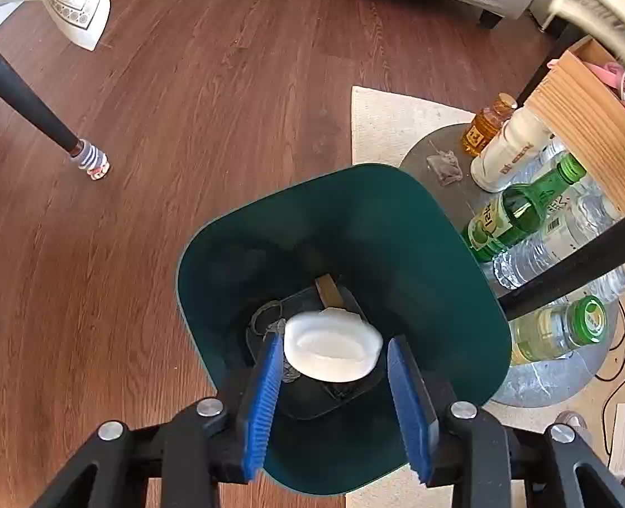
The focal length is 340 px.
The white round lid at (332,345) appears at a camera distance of 4.9 in.
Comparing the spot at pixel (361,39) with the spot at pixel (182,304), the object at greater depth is the spot at pixel (361,39).
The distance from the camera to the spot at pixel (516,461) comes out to 2.3 in.
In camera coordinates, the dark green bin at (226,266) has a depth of 12.5 in.
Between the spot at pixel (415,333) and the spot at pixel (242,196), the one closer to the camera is the spot at pixel (415,333).
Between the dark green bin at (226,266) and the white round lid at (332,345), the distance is 8.5 in.
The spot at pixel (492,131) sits 17.2 in from the camera.
